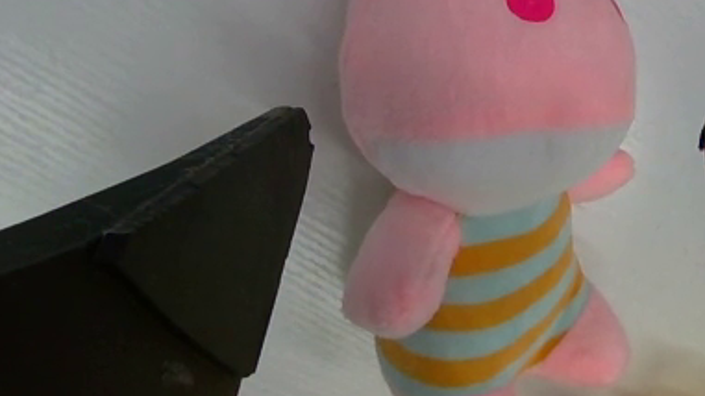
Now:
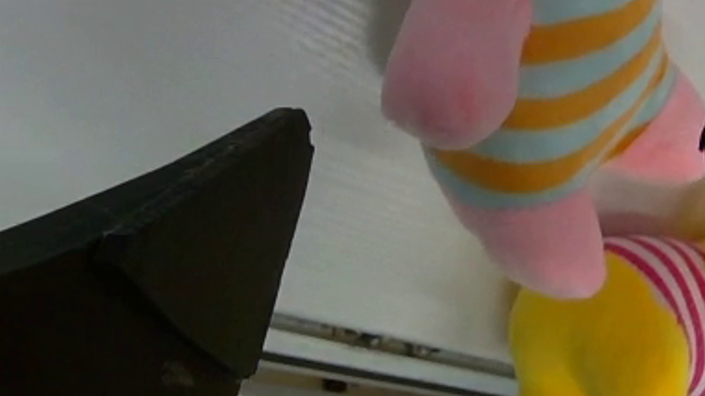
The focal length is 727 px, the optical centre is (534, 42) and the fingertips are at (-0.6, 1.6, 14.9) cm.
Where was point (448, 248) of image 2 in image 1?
out of view
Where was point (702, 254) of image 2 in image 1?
out of view
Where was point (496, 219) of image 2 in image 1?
out of view
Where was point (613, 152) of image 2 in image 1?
[535, 358]
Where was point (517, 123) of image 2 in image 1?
[448, 324]
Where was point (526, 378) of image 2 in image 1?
out of view
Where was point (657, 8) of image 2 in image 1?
[566, 232]
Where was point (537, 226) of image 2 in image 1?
out of view
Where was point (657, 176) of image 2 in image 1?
[579, 381]
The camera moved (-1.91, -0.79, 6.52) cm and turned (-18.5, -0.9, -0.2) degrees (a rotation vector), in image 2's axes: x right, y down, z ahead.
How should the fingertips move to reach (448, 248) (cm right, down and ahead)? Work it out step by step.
Same point in image 1: out of view, so can't triangulate
Depth by eye ≈ 28.0 cm
Right of the camera = (x - centre x) × depth / focal length = (448 - 534) × 28.0 / 727 = -3.3 cm
Down from the camera = (y - centre y) × depth / focal length = (248 - 42) × 28.0 / 727 = 7.9 cm
Offset = (right, down, depth) - fingertips = (-3.3, 7.9, 28.0) - (-0.6, 1.6, 14.9) = (-2.7, 6.3, 13.1) cm
Between the fingers? no
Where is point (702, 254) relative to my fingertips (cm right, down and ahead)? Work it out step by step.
Same point in image 1: out of view, so can't triangulate
Depth by eye ≈ 28.8 cm
Right of the camera = (x - centre x) × depth / focal length = (702 - 534) × 28.8 / 727 = 6.7 cm
Down from the camera = (y - centre y) × depth / focal length = (254 - 42) × 28.8 / 727 = 8.4 cm
Offset = (right, down, depth) - fingertips = (6.7, 8.4, 28.8) - (-0.6, 1.6, 14.9) = (7.3, 6.8, 13.9) cm
Between the fingers? no
